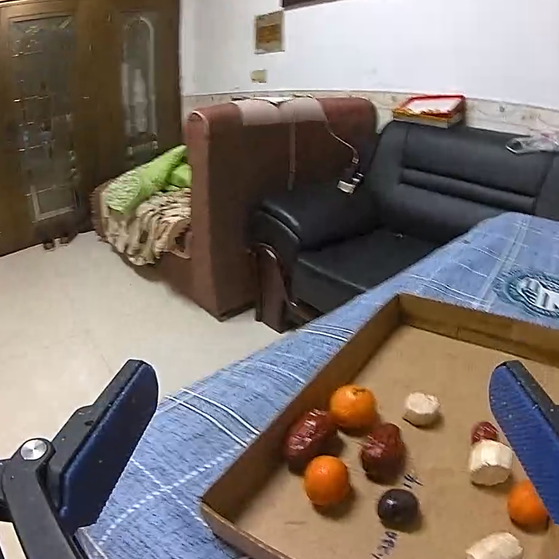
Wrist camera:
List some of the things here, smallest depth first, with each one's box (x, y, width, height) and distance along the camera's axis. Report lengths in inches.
- dark purple fruit: [377, 489, 43, 38], 7.7 in
- peeled white fruit piece: [469, 440, 45, 45], 8.3 in
- dried red date: [360, 423, 46, 59], 9.1 in
- dried red date: [284, 409, 53, 64], 9.5 in
- dried red date: [471, 421, 29, 23], 9.9 in
- peeled white fruit piece: [403, 392, 37, 35], 10.9 in

